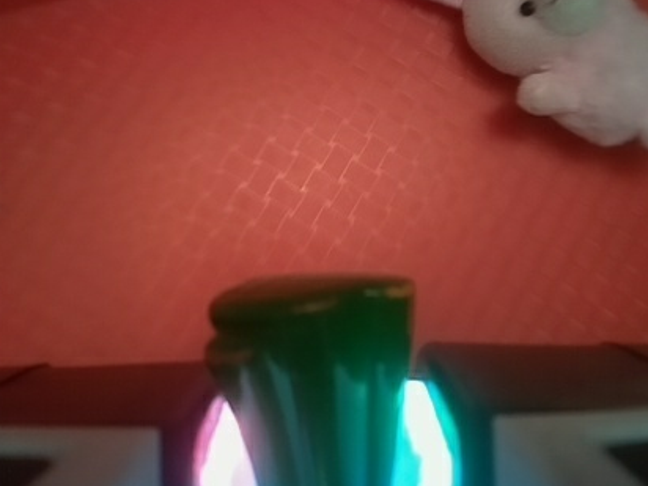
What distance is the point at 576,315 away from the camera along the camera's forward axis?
6.86 inches

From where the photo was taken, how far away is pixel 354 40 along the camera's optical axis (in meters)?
0.17

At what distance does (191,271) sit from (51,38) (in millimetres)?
90

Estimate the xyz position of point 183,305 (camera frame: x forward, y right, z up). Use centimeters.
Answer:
(16.4, -4.4, -2.0)

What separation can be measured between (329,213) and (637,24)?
0.11 meters

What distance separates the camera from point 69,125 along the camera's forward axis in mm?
161

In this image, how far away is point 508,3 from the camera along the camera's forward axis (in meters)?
0.15

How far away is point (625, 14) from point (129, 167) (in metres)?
0.16

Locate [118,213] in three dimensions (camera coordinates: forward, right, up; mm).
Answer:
(162, -65, 9)

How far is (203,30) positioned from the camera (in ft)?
0.54

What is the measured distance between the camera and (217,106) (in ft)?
0.54

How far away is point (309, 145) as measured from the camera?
0.17 metres

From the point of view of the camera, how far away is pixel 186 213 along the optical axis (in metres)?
0.16

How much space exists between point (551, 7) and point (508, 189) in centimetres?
5.8

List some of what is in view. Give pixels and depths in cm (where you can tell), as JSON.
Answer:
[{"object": "carrot", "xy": [313, 430]}, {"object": "bunny", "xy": [596, 52], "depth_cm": 14.3}]
